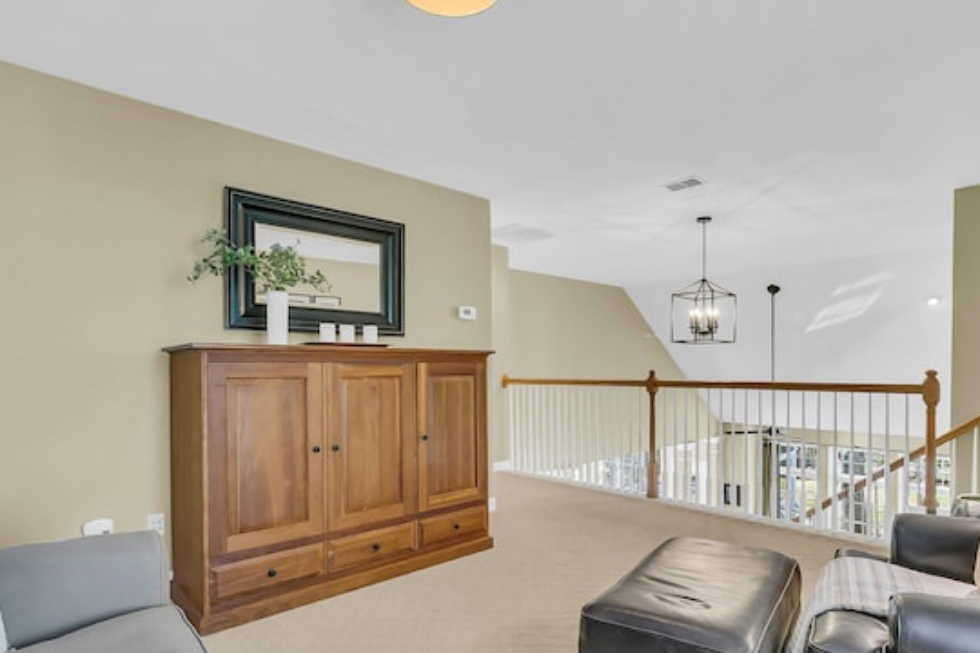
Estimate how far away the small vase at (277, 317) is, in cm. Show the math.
Opposite edges: (277, 289), (277, 345)
Actual span ≈ 26.9 cm
Span in pixels = 345 − 289 = 56 px
Focal length ≈ 580 px
Depth = focal length × actual span ÷ span in pixels = 580 × 26.9 ÷ 56 = 278.6 cm
